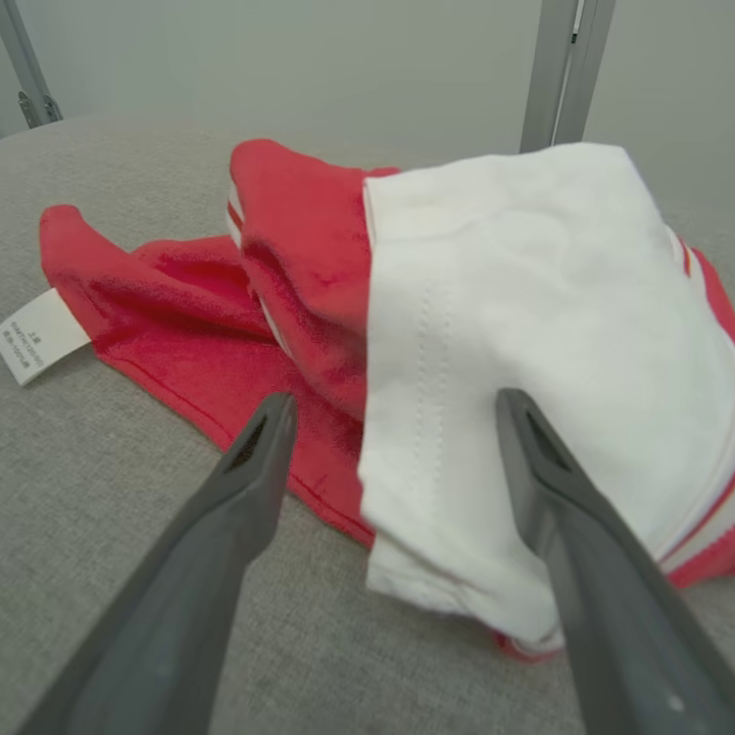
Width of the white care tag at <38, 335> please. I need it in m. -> 0.031 metres
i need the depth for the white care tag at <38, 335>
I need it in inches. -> 7.7 inches
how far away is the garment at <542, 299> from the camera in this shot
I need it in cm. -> 10.9 centimetres
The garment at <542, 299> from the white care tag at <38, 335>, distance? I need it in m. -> 0.188 metres
